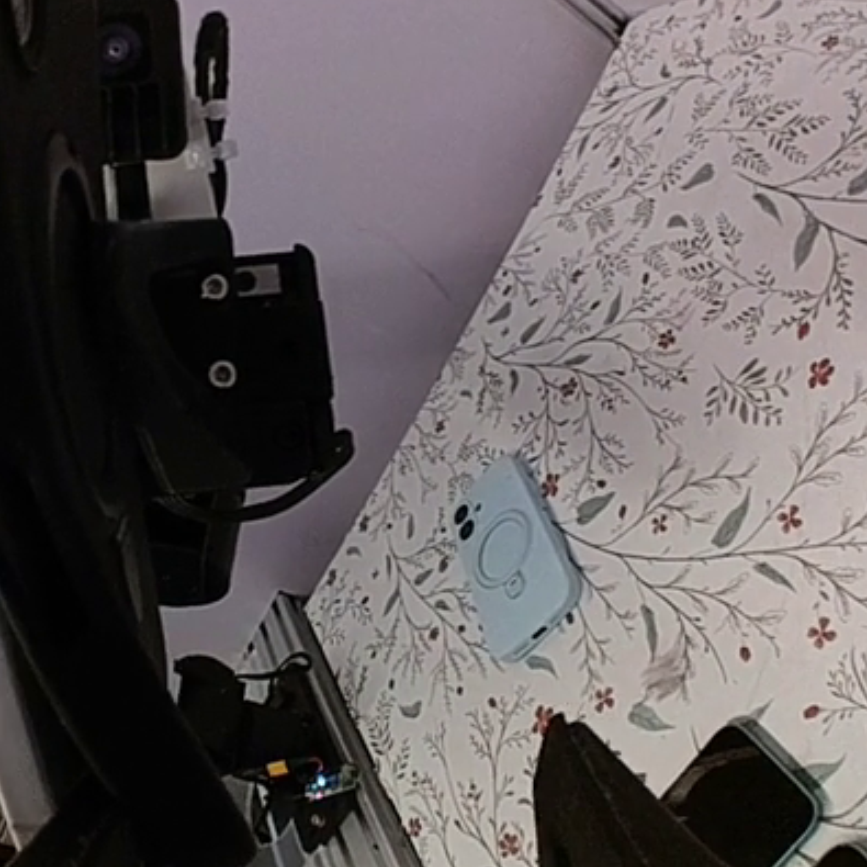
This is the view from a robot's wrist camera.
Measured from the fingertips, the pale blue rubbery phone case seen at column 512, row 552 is 41.1 cm away.
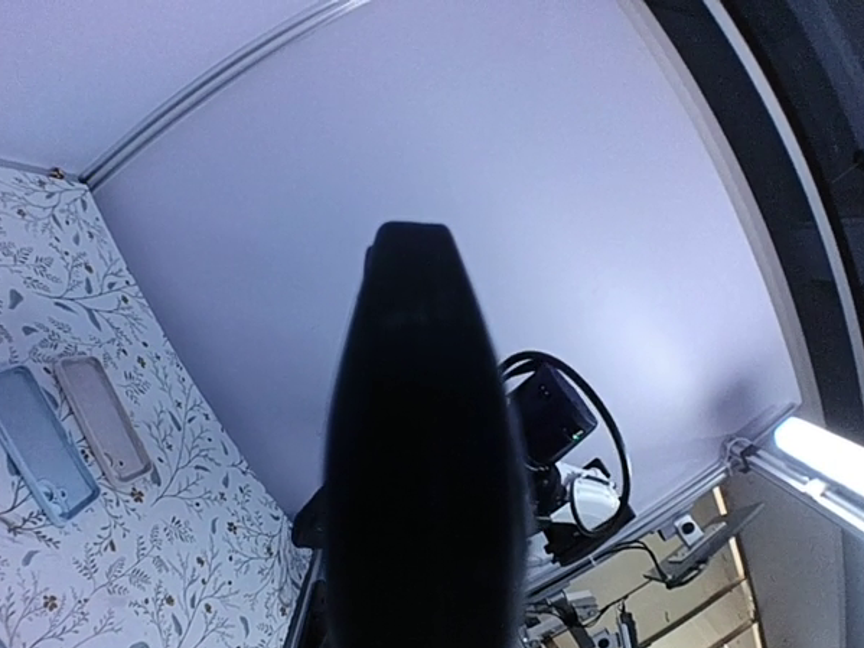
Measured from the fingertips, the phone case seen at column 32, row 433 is 43.1 cm away.
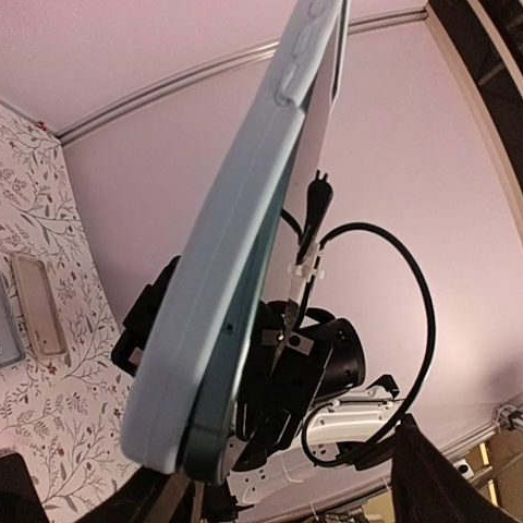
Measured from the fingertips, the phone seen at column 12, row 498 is 36.2 cm away.
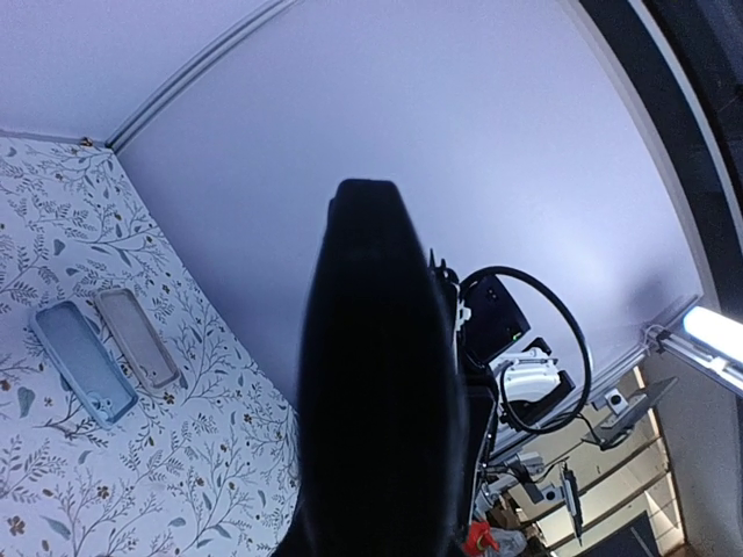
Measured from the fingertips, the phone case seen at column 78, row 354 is 41.5 cm away.
